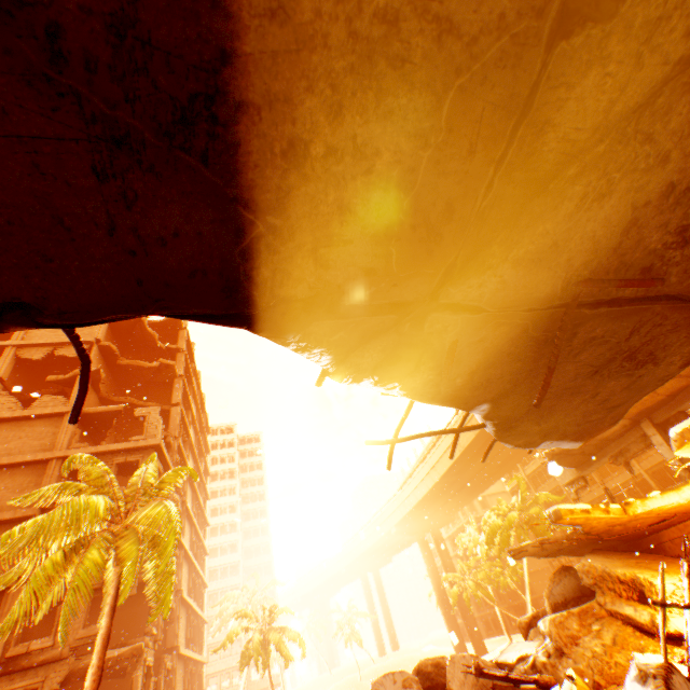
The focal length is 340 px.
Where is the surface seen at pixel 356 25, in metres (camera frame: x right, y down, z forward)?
(0.02, -0.70, 0.76)

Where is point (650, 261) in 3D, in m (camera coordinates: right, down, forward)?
(1.41, -0.39, 1.59)

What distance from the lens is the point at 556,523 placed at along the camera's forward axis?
389 inches

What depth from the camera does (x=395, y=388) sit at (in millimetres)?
1849

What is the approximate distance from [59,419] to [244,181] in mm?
27522

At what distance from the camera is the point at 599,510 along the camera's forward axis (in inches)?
387

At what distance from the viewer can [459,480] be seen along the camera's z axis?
44625 millimetres

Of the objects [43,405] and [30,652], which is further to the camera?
[43,405]

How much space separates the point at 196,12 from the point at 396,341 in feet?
4.00

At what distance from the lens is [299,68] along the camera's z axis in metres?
0.80

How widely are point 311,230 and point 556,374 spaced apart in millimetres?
1822

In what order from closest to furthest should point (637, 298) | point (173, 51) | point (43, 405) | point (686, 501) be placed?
point (173, 51), point (637, 298), point (686, 501), point (43, 405)

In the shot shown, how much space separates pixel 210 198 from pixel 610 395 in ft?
9.74

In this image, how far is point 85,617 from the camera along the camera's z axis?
15.5m

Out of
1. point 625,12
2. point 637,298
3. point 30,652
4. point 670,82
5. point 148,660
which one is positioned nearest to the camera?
point 625,12

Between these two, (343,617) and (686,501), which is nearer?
(686,501)

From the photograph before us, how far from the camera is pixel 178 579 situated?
81.1 feet

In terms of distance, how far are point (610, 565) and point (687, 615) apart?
26.9 feet

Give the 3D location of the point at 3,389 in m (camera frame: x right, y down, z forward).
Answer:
(-22.96, 3.01, 23.22)

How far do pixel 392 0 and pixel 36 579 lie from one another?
15900 millimetres

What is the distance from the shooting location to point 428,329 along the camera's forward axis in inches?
60.6

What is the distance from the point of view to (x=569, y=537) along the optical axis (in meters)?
12.0

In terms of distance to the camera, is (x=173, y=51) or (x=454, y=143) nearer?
(x=173, y=51)
